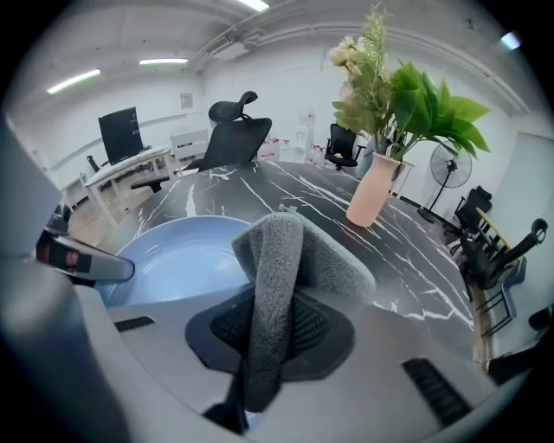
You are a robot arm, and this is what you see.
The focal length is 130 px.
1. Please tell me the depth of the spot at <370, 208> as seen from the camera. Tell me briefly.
20.1 cm or so.
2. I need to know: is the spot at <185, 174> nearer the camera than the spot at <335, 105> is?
no
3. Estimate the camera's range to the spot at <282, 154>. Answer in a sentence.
It's 273.2 cm away.
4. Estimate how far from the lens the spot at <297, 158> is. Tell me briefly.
261.0 cm from the camera.
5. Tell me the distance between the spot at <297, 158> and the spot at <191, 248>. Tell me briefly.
Close to 284.2 cm.
